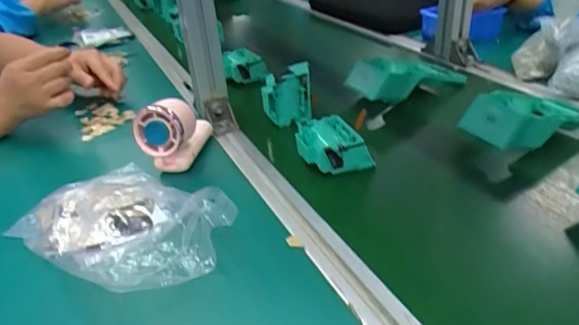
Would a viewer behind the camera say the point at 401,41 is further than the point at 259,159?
Yes

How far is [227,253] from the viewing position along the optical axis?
40.3 cm

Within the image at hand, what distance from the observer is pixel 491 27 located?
917mm

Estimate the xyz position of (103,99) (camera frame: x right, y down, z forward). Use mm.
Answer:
(-302, -103, 752)

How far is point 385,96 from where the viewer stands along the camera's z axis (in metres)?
0.67

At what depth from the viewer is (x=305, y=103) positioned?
661 millimetres

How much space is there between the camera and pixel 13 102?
2.067 ft

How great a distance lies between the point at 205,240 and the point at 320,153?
0.17m

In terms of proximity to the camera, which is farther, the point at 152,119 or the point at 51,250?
the point at 152,119

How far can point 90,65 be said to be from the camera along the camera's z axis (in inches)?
27.53

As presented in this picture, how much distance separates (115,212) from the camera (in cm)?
45.6

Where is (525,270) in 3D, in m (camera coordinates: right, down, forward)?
(0.295, 0.136, 0.578)

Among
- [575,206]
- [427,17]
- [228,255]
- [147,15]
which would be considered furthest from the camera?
[147,15]

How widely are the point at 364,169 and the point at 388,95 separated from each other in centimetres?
18.2

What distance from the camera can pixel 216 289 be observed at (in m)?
0.40

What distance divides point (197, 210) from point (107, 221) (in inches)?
3.86

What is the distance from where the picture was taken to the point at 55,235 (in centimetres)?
43.6

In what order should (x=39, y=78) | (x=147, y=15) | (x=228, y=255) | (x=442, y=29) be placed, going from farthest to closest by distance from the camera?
(x=147, y=15), (x=442, y=29), (x=39, y=78), (x=228, y=255)

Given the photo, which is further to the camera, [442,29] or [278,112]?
[442,29]

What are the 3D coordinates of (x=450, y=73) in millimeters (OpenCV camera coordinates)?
(249, -138, 716)

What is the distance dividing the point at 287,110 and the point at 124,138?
0.768ft

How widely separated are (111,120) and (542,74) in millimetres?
663

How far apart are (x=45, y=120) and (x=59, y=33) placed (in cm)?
58.2
